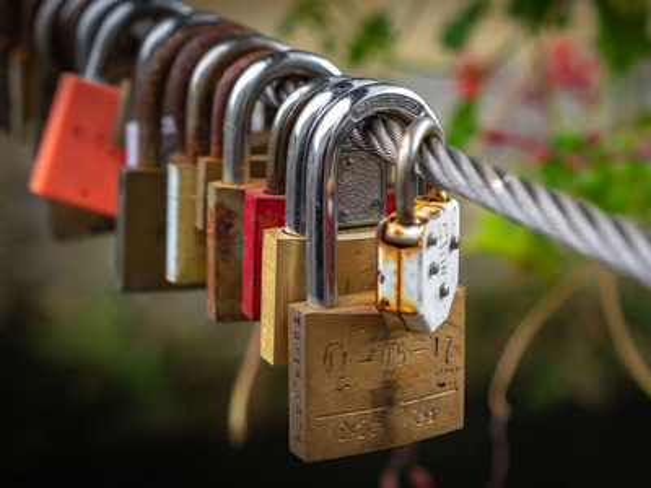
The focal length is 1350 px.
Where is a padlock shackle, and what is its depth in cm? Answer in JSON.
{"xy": [329, 171], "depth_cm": 30.0}
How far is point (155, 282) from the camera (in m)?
0.428
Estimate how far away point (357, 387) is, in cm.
30.8
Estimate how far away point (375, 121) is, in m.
0.303
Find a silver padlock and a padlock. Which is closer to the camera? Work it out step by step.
Silver padlock: pixel (417, 246), depth ≈ 27.6 cm
Padlock: pixel (350, 329), depth ≈ 30.5 cm
Depths: 27.6 < 30.5
Closer to the camera: silver padlock
